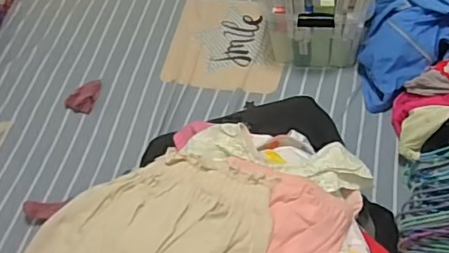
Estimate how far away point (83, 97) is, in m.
1.336
